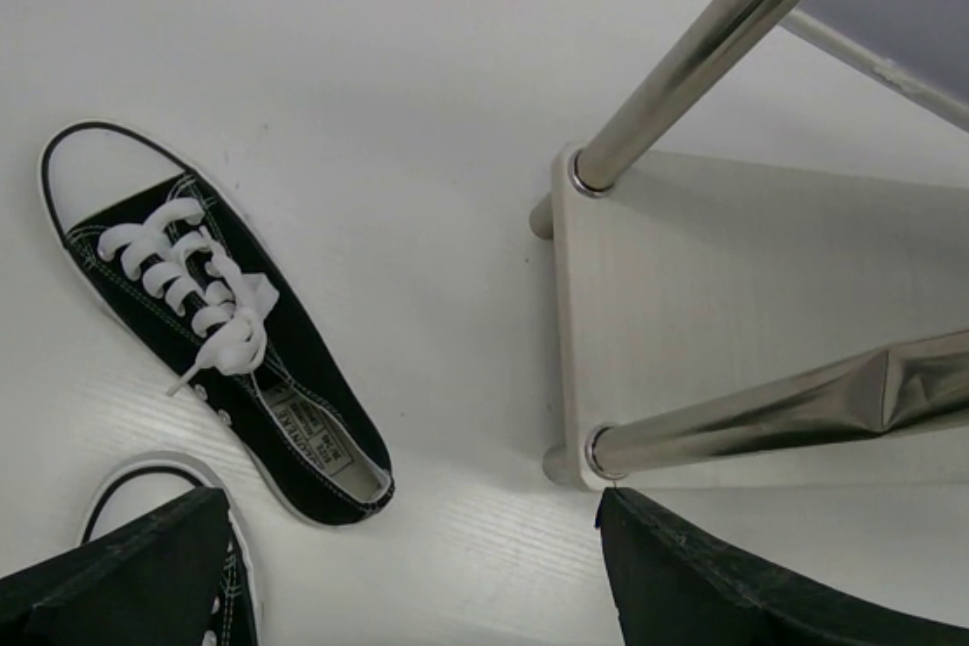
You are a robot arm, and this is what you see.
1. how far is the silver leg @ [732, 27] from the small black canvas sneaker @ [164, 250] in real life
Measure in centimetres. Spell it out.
twenty-six centimetres
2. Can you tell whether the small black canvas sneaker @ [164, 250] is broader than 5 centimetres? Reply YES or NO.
YES
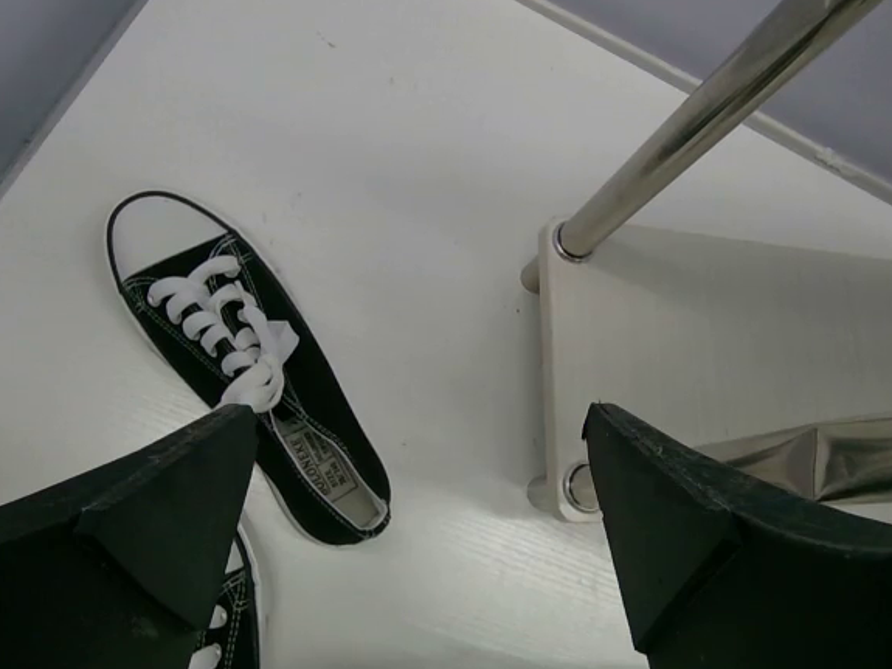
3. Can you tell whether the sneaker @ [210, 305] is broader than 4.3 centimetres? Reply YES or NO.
YES
